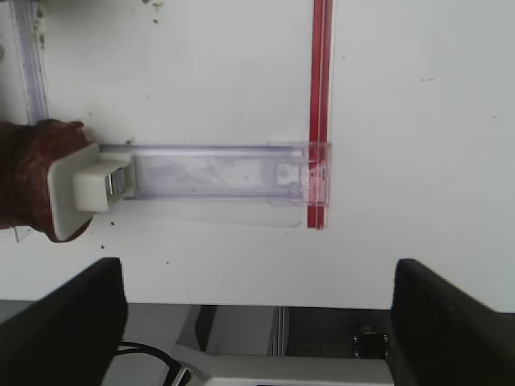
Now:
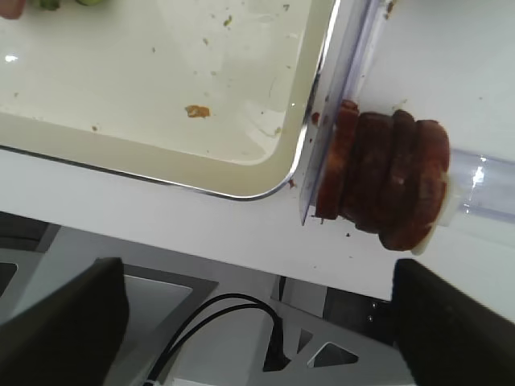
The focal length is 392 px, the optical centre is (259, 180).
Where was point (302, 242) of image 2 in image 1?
[65, 264]
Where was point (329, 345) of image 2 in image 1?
[188, 371]
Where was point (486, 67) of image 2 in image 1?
[140, 69]
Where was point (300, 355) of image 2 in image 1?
out of view
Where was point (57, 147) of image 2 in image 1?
out of view
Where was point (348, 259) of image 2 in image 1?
hidden
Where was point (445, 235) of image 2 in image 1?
[183, 225]
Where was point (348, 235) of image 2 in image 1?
[102, 246]
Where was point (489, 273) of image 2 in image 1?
[240, 253]
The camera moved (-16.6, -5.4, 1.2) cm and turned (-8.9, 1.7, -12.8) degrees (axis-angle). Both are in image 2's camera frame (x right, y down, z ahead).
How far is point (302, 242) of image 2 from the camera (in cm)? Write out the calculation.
Match in image 1: (65, 264)
Lens distortion: small
With the camera's turn undone = (65, 264) rotated by (8.9, -1.7, 12.8) degrees = (46, 157)
Shift in x = 46 - 302 = -256 px
Pixels from centre = 46 - 259 = -213 px
Depth = (focal length * move right - pixels from centre * move ahead) / shift = (392 * (-16.6) - (-213) * 1.2) / (-256) = (-6507.2 - (-255.6)) / (-256) = -6251.6 / (-256) = 24.4 cm
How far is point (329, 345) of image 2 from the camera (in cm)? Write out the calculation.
Match in image 1: (188, 371)
Lens distortion: small
With the camera's turn undone = (188, 371) rotated by (8.9, -1.7, 12.8) degrees = (148, 282)
Shift in x = 148 - 329 = -181 px
Pixels from centre = 148 - 259 = -111 px
Depth = (focal length * move right - pixels from centre * move ahead) / shift = (392 * (-16.6) - (-111) * 1.2) / (-181) = (-6507.2 - (-133.2)) / (-181) = -6374 / (-181) = 35.2 cm
